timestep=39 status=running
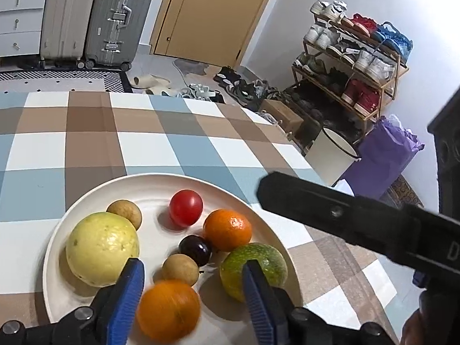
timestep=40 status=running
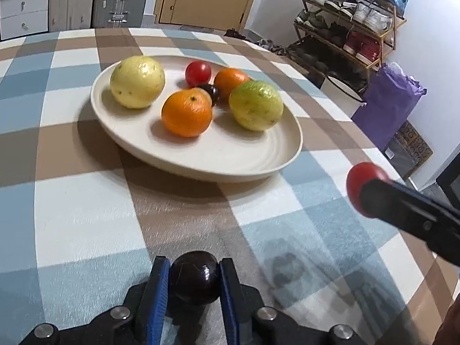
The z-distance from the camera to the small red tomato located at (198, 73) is 24 centimetres.
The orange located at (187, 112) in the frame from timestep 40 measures 4 centimetres across.
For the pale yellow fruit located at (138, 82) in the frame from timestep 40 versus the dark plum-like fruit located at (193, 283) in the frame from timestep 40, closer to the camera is the dark plum-like fruit.
